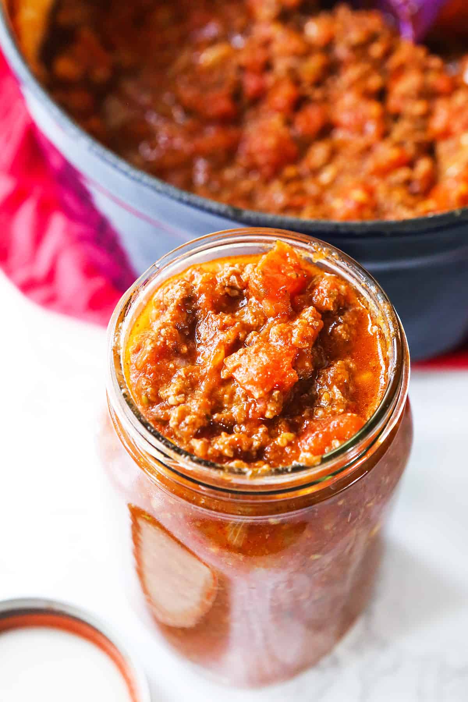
What's the minimum gripper opening that fits around the glass jar at (247, 527)? No need to be exact.
80 millimeters
Grasp planning: width of the diced tomato piece at (278, 279)? No need to be exact.
16 millimeters
I need the actual distance from the diced tomato piece at (278, 279) to the jar rim at (227, 472), not the on-screen one. No need to be exact.
65 millimeters
What gripper opening do I need for the jar rim at (227, 472)? No need to be exact.
84 millimeters
